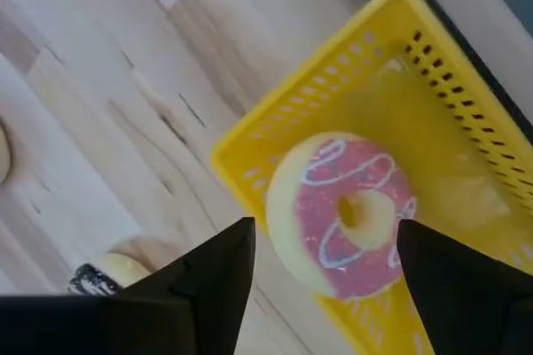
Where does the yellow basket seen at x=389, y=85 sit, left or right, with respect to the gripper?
Right
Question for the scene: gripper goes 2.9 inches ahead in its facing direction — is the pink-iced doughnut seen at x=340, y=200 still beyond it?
No
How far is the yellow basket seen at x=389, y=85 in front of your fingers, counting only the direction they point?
8.8 centimetres
